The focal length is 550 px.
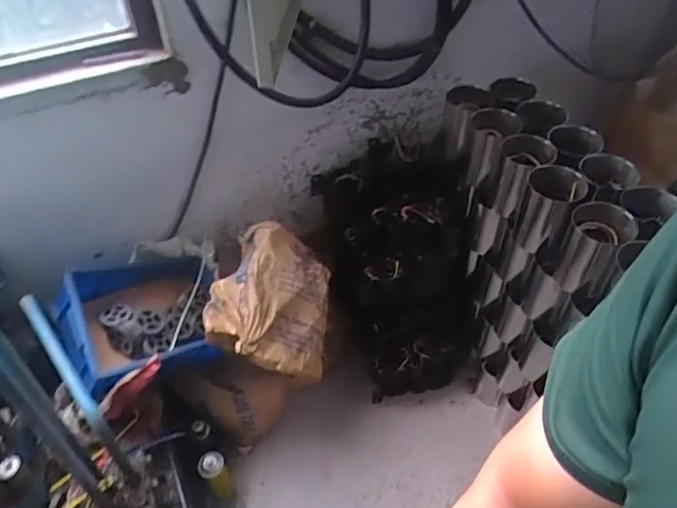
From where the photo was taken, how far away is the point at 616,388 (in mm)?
271

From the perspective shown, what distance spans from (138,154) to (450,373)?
1108 millimetres

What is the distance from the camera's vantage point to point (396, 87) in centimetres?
160.3

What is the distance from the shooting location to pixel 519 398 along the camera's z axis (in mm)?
1491

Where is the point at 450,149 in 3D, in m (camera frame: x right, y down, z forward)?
(0.297, -0.277, 1.474)

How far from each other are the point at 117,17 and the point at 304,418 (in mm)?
1184

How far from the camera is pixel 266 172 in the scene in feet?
5.49

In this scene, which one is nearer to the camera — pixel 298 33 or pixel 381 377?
pixel 298 33

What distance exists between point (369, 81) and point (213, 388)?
0.96 metres

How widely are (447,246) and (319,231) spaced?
1.747ft

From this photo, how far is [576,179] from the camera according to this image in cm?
117.6

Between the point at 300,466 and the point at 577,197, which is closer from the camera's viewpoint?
the point at 577,197

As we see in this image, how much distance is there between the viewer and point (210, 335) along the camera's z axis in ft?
4.51

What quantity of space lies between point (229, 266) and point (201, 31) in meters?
0.82

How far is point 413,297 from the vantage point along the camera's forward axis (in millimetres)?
1602

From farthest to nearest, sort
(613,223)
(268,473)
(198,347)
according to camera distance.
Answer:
(268,473) → (198,347) → (613,223)

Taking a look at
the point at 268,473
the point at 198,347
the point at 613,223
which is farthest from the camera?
the point at 268,473

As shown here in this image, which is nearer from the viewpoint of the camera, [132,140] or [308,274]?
[132,140]

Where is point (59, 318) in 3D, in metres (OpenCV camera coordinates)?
(-0.687, 0.158, 1.362)

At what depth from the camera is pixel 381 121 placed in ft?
5.68

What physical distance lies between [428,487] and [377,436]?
0.20 meters

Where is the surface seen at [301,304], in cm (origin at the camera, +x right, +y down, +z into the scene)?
(-9.8, 13.3, 146.9)

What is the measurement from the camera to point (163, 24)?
51.04 inches
